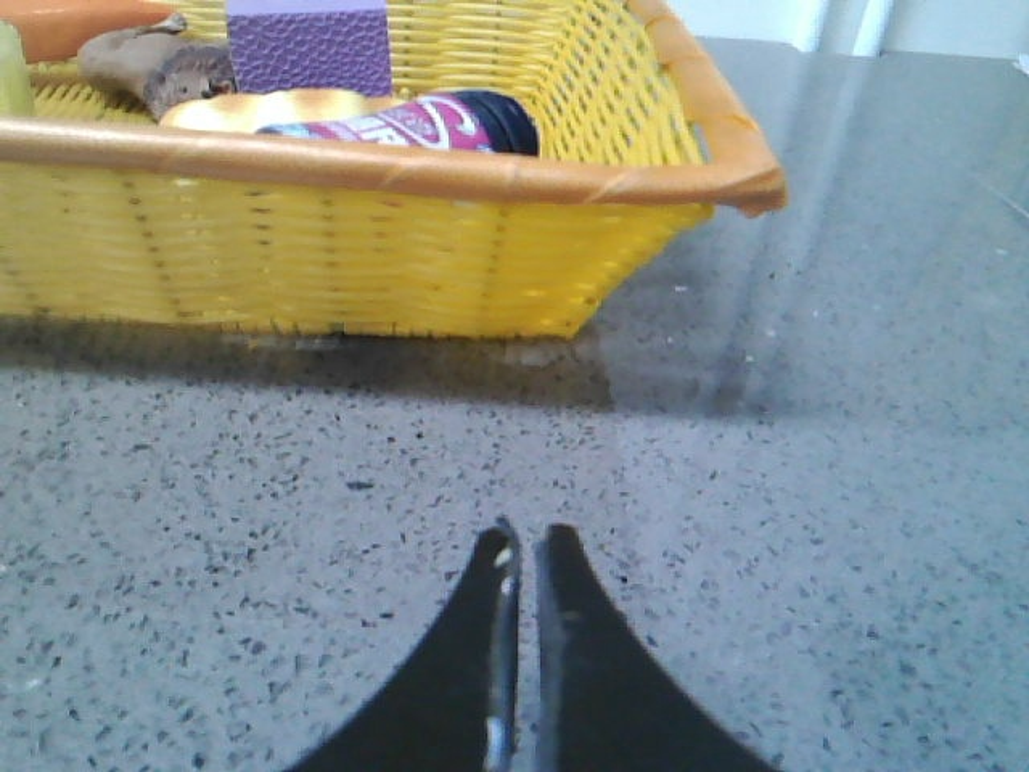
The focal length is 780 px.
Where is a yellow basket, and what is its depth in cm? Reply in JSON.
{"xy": [134, 221], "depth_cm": 18.1}
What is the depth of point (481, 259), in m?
0.19
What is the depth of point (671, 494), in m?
0.20
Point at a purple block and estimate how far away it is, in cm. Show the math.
Pixel: (312, 44)
Opposite edges: (230, 48), (388, 48)
Size in pixels = 388 - 230 = 158 px
Real size: about 5.7 cm
Distance = focal length * real size / size in pixels = 780 * 5.7 / 158 = 28.1 cm
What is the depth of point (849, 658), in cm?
16.3
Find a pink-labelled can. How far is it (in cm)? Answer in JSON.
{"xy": [487, 121], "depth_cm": 24.0}
